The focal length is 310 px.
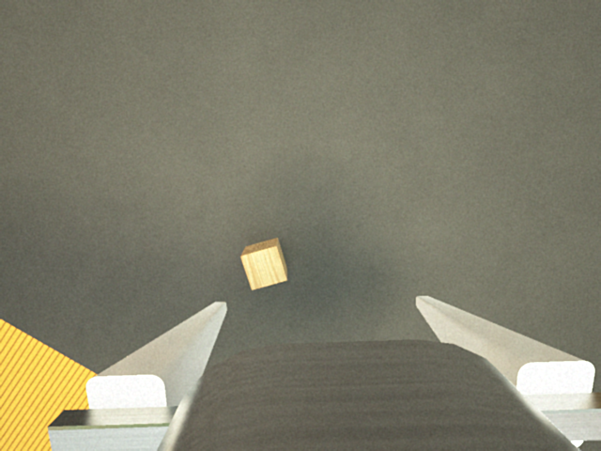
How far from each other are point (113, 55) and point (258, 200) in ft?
0.495

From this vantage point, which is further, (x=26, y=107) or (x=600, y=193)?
(x=600, y=193)

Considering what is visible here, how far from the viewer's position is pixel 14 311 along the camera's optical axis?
0.263m

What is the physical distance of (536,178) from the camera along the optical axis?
260 mm

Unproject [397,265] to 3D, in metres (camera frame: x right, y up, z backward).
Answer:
(0.085, -0.035, -0.269)

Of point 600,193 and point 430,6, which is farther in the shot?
point 600,193

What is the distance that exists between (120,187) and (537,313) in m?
0.382

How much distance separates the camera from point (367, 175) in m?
0.253

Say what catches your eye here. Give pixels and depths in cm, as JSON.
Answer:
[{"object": "cube", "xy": [264, 263], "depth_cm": 23.4}]

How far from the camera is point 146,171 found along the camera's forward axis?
0.805 feet

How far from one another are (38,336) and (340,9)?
0.367 meters

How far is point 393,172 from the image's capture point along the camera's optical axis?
254 mm

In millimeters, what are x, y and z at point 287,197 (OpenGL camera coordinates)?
(-10, 23, -254)

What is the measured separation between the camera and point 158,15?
8.84 inches

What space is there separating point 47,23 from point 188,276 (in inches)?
8.41

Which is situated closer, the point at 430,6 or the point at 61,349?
the point at 430,6

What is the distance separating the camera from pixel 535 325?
28.6 centimetres

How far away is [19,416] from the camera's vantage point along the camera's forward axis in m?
1.120
